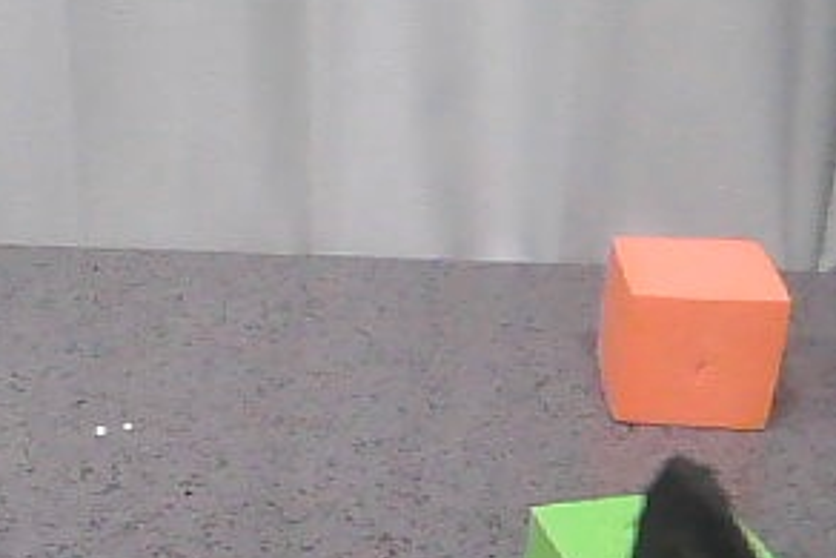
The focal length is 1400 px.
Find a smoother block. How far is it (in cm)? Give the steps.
Pixel: (697, 307)
Edge pixels: (688, 425), (700, 240)
Apparent size = √((700 - 688)² + (425 - 240)²) = 185 px
Physical size ≈ 7.9 cm
Depth = focal length × physical size / apparent size = 1400 × 7.9 / 185 = 59.8 cm
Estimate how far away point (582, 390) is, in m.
0.613
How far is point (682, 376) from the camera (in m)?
0.575
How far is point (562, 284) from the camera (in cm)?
70.8
